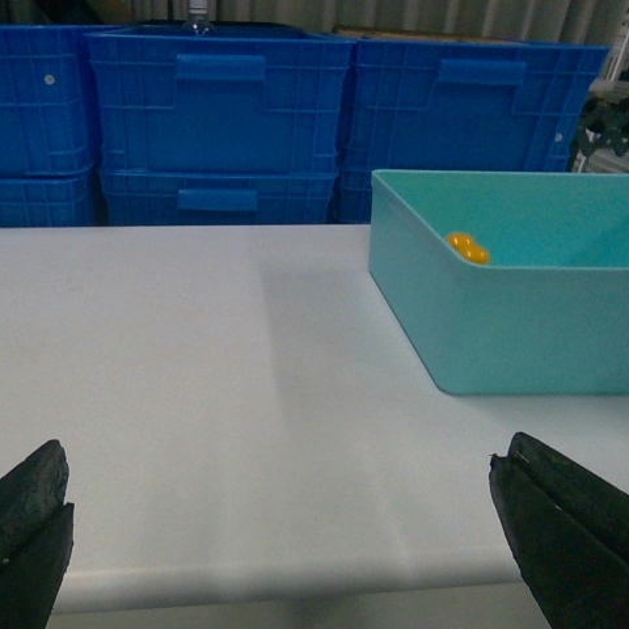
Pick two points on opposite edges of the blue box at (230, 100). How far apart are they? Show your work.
Real size ≈ 28.5 cm
Edges: (100, 100), (340, 100)
Size in pixels = 340 − 100 = 240 px
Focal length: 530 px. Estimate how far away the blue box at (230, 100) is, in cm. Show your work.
Depth = focal length × real size / size in pixels = 530 × 28.5 / 240 = 62.9 cm
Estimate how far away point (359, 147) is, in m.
0.697
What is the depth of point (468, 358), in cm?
34.5
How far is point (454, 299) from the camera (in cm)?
33.6
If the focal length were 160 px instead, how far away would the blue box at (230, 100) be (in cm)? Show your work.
Depth = focal length × real size / size in pixels = 160 × 28.5 / 240 = 19.0 cm
